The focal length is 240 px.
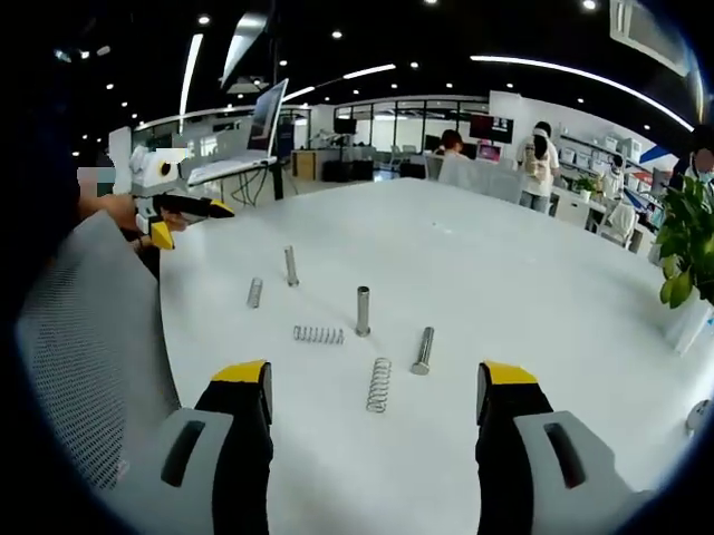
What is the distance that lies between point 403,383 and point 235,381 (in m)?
0.162

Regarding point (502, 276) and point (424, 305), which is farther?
point (502, 276)

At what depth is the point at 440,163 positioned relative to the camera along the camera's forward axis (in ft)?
7.096

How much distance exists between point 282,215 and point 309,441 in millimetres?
567

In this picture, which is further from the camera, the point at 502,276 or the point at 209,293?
the point at 502,276

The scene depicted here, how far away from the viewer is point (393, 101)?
4.949 meters

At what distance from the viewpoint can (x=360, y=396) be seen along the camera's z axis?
0.182 m

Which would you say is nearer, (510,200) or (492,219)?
(492,219)

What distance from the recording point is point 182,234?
504 mm

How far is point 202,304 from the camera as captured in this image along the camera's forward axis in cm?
27.3

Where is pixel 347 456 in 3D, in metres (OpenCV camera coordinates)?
(-0.014, 0.143, 0.132)

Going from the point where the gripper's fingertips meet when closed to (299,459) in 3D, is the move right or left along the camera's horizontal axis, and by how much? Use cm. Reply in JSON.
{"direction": "left", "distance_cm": 5.4}

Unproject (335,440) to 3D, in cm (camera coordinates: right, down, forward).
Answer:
(-2.4, 13.6, 14.3)

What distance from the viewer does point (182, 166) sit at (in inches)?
148.51

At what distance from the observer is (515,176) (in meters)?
0.904

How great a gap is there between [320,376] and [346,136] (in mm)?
6088

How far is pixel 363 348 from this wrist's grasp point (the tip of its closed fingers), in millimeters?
109

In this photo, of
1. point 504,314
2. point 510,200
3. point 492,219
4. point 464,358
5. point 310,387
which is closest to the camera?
point 310,387

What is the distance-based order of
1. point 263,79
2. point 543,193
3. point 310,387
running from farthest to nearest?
point 263,79, point 543,193, point 310,387

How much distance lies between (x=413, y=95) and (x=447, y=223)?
5.830 meters

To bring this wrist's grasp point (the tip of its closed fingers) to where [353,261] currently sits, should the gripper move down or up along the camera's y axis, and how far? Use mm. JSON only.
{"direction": "up", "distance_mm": 64}

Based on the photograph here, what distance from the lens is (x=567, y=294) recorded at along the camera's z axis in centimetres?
30.4

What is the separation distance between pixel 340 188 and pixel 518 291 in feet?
2.534

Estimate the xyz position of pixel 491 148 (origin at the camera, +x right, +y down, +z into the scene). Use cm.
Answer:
(179.7, -164.8, 280.5)

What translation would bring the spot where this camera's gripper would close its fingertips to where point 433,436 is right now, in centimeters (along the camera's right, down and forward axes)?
(4.8, 7.5, 2.0)

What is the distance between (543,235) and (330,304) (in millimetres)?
642

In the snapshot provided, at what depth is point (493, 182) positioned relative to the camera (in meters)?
0.972
